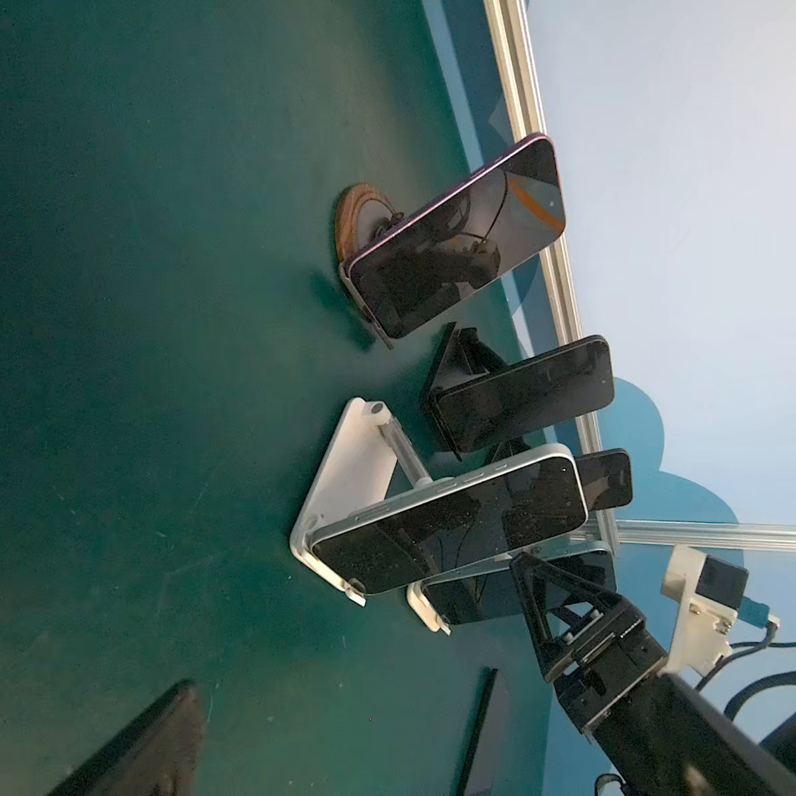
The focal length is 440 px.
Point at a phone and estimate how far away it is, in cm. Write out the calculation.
Location: (496, 219)
Endpoints: (363, 310), (558, 177)
Size in pixels = sqrt((558 - 363)**2 + (310 - 177)**2) = 236 px
True size ~ 14.4 cm
Distance from the camera = focal length * true size / size in pixels = 440 * 14.4 / 236 = 26.8 cm
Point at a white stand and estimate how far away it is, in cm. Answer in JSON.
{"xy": [372, 446], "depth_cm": 30.4}
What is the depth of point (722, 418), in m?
0.676
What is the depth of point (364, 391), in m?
0.313
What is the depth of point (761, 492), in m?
0.758
